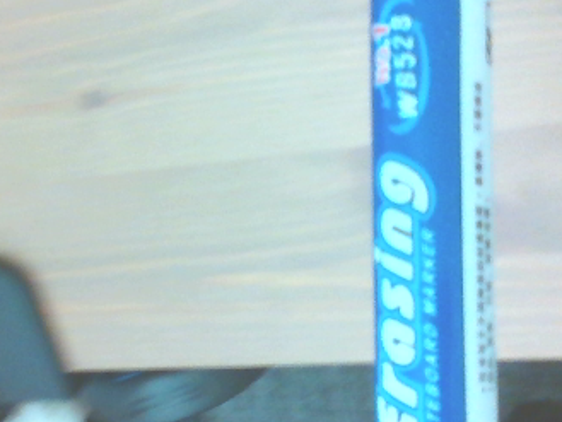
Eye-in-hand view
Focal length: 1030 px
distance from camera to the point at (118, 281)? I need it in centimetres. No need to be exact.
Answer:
43 centimetres.
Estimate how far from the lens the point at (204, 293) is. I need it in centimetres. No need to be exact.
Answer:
42 centimetres.
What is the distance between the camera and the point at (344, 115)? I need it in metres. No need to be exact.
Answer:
0.37 metres.
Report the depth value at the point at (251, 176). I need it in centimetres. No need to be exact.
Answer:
39 centimetres.
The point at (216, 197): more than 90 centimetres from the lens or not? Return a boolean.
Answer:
False
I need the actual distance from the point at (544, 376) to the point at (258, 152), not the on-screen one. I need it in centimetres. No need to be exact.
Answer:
81 centimetres.
